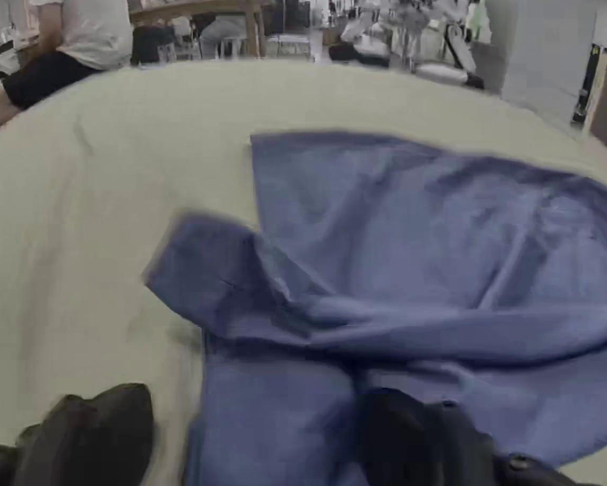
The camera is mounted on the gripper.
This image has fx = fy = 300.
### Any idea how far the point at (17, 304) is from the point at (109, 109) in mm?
Approx. 446 mm

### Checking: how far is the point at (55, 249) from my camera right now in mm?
Approx. 167 mm

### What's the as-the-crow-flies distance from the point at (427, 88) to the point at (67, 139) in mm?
Approx. 776 mm

